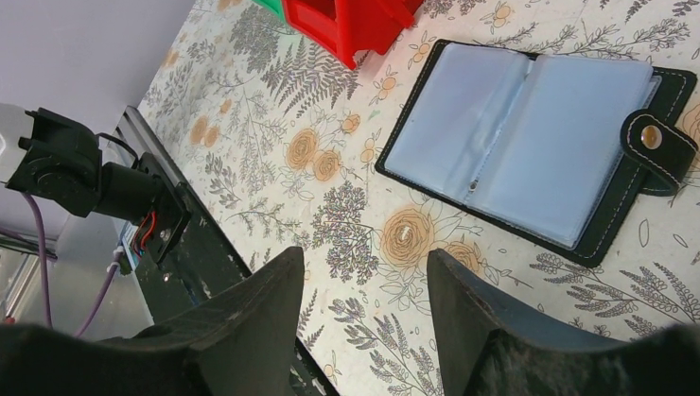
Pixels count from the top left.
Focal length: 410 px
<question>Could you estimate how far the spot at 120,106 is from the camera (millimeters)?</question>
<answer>739 millimeters.</answer>
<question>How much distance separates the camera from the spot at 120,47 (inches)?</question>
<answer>27.6 inches.</answer>
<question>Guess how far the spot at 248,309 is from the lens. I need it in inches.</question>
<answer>3.4 inches.</answer>
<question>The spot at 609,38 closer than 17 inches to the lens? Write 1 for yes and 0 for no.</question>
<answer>1</answer>
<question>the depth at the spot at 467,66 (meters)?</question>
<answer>0.262 meters.</answer>
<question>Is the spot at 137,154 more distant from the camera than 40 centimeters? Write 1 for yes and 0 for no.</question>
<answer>1</answer>
